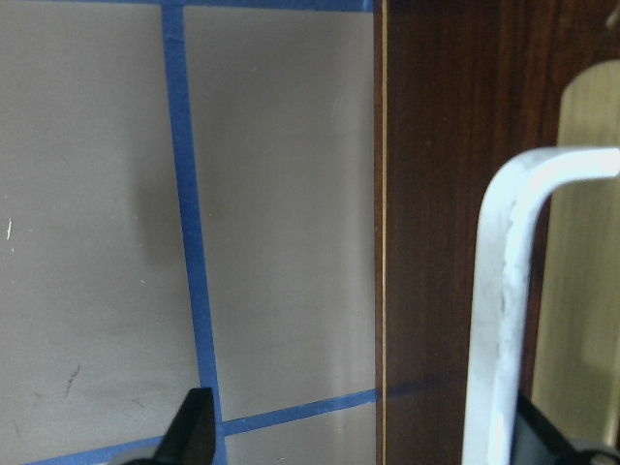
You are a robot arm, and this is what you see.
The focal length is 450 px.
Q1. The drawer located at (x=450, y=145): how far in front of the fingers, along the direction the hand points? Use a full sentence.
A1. The axial distance from the jaws to the drawer located at (x=450, y=145) is 4.6 cm.

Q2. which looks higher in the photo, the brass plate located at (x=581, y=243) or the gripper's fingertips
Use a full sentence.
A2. In the photo, the brass plate located at (x=581, y=243) appears higher than the gripper's fingertips.

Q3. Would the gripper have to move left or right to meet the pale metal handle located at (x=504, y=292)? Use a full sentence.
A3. To reach the pale metal handle located at (x=504, y=292), the hand has to go right.

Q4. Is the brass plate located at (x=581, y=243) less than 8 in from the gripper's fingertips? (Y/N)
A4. Y.

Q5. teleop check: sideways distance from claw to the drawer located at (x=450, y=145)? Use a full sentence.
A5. The side offset from the fingertips to the drawer located at (x=450, y=145) works out to 4.7 cm to the right.

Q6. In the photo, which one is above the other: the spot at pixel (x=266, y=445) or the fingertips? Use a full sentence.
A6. The fingertips appear above the spot at pixel (x=266, y=445) in the photo.

